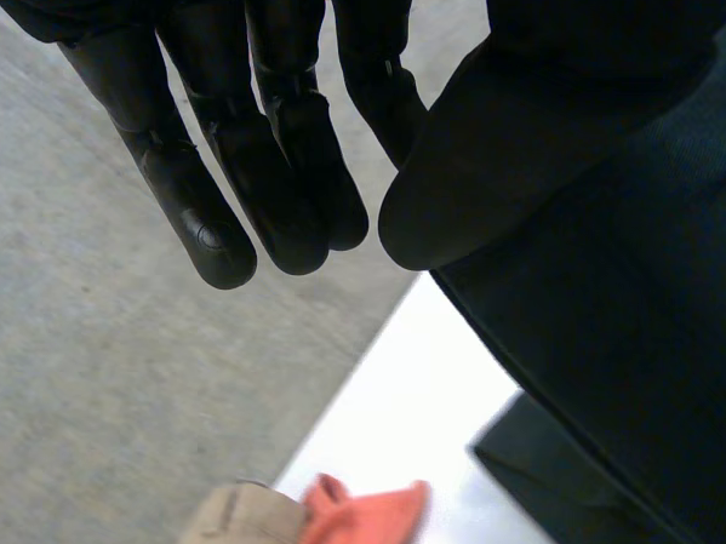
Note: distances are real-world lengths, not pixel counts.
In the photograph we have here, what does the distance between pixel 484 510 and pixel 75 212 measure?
1.681ft

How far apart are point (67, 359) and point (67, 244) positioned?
12.8 cm

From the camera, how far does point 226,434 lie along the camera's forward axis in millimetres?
567

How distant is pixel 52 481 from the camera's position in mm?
498

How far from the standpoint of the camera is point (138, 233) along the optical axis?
55.1cm

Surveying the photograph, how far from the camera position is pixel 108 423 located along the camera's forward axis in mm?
522

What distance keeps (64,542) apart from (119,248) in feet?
1.06

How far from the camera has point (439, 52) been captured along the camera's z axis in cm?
72.9

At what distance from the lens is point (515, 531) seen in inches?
10.17

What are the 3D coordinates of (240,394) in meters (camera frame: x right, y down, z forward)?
(-0.150, 0.150, 0.578)

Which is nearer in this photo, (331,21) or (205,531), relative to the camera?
(205,531)

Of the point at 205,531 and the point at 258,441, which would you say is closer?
the point at 205,531

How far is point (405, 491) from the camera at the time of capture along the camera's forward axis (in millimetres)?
349

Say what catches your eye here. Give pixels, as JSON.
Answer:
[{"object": "navy cloth", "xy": [644, 372]}]

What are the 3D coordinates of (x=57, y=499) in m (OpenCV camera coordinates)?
(-0.329, 0.246, 0.498)

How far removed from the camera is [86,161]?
53.8cm

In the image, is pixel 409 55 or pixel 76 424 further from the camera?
pixel 409 55

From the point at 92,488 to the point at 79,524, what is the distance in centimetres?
3.8
